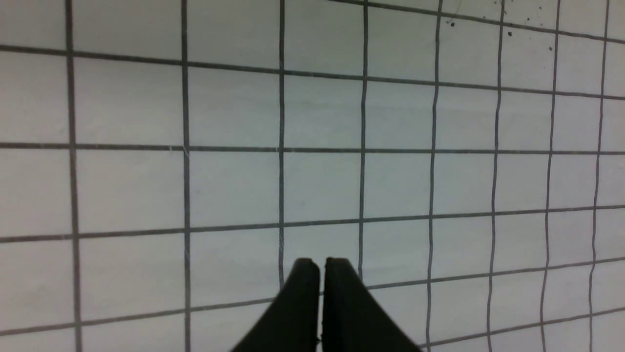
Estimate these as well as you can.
Q: Depth to the point at (x=301, y=148), please. No need to be exact.
A: 0.23 m
Q: Tell me which of the point at (x=198, y=294) and the point at (x=394, y=203) sits nearer to the lens.
A: The point at (x=198, y=294)
Q: With the point at (x=5, y=73) as zero, what's the depth of the point at (x=192, y=295)? No need to be exact.
A: 0.04 m
